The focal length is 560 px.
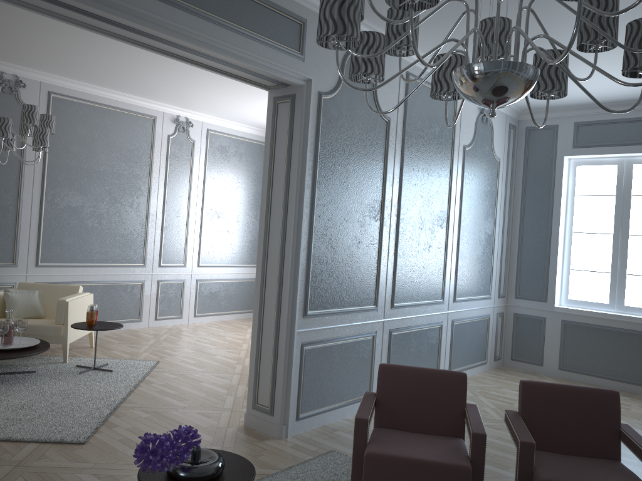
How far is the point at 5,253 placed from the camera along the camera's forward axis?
18.2ft

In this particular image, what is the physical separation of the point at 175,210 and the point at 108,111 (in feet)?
4.72

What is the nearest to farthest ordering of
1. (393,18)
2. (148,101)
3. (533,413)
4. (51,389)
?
1. (393,18)
2. (533,413)
3. (51,389)
4. (148,101)

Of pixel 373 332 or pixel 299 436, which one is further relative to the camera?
pixel 373 332

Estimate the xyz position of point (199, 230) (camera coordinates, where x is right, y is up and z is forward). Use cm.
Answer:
(-161, 0, 733)

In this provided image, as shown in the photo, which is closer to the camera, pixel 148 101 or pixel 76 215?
pixel 76 215

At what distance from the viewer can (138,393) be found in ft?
13.6

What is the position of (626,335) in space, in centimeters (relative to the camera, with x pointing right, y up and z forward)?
(289, -99, 525)

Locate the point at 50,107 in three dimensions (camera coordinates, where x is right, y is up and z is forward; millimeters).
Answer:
(-2824, 1290, 5804)

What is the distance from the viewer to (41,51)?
4.96 metres

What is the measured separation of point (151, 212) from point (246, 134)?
187 centimetres

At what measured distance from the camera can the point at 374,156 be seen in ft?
13.2

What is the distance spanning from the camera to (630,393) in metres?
5.18

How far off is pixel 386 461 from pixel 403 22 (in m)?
1.77

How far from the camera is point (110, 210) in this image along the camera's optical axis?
637 centimetres

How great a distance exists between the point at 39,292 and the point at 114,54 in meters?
2.36

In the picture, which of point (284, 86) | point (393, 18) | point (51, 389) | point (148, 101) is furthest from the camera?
point (148, 101)

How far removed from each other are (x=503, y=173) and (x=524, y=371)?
2.07 meters

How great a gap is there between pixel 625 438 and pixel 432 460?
0.94 m

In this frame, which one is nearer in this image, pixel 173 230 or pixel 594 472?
pixel 594 472

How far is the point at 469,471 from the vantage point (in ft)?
7.48

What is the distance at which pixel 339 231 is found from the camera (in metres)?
3.75

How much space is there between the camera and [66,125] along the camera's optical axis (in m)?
5.95
